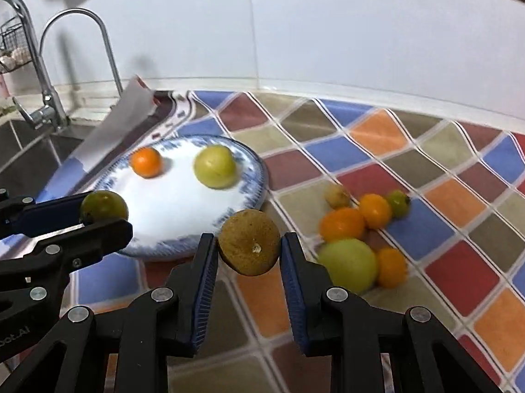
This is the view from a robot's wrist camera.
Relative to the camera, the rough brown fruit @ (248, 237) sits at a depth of 0.11 meters.
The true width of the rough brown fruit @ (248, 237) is 0.03 meters.
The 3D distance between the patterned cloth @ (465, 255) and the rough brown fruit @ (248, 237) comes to 0.25 meters.
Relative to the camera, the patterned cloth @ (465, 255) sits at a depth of 0.21 meters.
